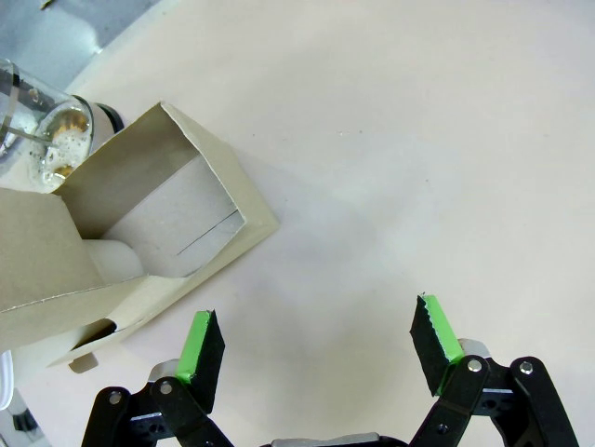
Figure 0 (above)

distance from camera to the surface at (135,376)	10.1 inches
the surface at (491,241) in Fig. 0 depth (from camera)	8.7 inches
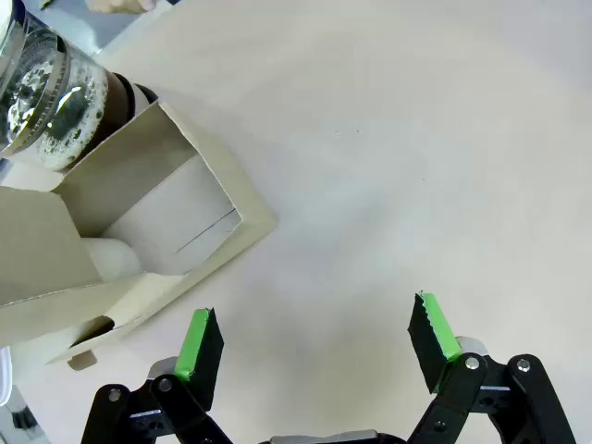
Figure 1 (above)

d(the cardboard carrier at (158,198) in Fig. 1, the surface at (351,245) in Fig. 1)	6.3 inches
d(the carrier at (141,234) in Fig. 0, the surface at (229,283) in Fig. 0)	3.5 inches
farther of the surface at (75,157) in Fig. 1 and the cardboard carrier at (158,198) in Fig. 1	The cardboard carrier at (158,198) in Fig. 1
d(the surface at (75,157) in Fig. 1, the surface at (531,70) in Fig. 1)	14.7 inches
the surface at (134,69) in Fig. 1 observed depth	10.7 inches
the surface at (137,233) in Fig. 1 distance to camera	10.3 inches
